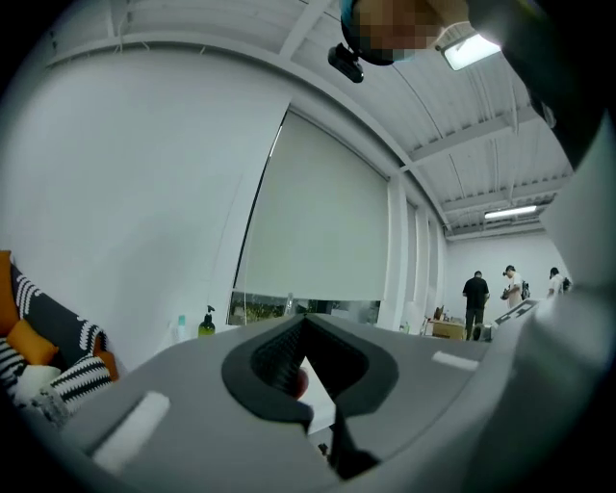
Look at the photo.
- Tell me if point [331, 269] is beyond 700 millimetres from the camera.
- yes
- Compared with point [317, 183], is point [270, 235] farther from the camera?
- no
- Would you say point [323, 294] or point [363, 212] is farther from the camera?
- Point [363, 212] is the more distant one.
- Now determine: point [352, 113] or point [411, 211], which is farther from the camera?
- Point [411, 211] is the more distant one.
- Please determine how far apart point [411, 211] and point [352, 113] are. (Unit: mm)
- 1878 millimetres
- Please determine how far apart point [323, 294] and point [317, 183] are. (Unit: mm)
- I get 875 millimetres.
